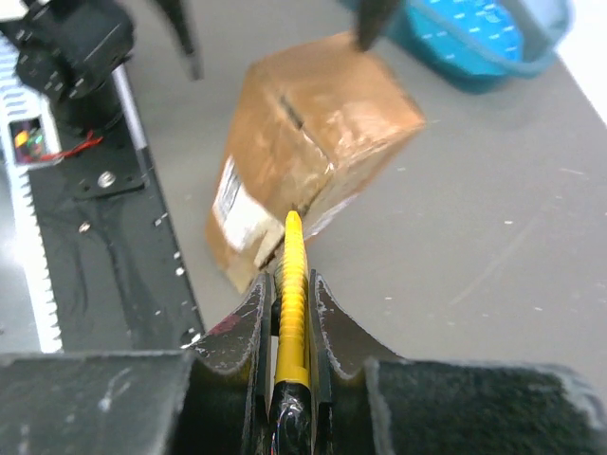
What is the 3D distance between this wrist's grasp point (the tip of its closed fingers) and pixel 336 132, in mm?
75

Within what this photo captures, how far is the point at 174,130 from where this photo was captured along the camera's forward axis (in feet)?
1.377

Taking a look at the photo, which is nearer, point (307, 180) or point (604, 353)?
point (307, 180)

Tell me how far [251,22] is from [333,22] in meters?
0.123

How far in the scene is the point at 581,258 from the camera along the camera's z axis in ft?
1.636

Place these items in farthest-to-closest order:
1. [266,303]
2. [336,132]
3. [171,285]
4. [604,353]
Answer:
1. [604,353]
2. [171,285]
3. [336,132]
4. [266,303]

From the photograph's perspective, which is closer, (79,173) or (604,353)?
(79,173)

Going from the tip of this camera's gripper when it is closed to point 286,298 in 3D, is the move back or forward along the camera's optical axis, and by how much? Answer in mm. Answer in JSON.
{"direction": "back", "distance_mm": 26}

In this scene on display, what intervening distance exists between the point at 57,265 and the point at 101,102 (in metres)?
0.161

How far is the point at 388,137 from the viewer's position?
0.611 feet

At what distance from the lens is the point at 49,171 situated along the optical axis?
0.365 metres

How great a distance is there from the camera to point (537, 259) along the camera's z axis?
479mm

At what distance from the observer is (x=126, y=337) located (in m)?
0.329

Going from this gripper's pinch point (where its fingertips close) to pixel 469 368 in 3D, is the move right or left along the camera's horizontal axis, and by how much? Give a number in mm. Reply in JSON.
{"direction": "right", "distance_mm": 19}

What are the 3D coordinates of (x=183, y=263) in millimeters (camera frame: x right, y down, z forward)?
(-119, 33, 369)

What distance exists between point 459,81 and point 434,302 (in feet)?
1.161

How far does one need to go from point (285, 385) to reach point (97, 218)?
0.337 metres

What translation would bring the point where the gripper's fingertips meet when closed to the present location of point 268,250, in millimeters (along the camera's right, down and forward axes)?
(-21, -6, 112)

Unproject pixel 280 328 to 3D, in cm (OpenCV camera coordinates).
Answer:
(-0.6, 2.4, 9.0)

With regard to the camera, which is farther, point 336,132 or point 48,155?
point 48,155

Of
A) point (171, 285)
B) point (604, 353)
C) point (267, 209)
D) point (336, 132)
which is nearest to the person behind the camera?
point (336, 132)

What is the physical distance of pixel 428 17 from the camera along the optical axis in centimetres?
47.6

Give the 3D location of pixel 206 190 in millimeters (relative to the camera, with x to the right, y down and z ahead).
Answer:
(-105, -44, 404)

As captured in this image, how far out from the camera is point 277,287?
0.425ft

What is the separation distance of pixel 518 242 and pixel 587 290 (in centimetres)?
11.1

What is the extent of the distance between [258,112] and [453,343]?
34.3 centimetres

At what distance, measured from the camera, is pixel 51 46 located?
27.1cm
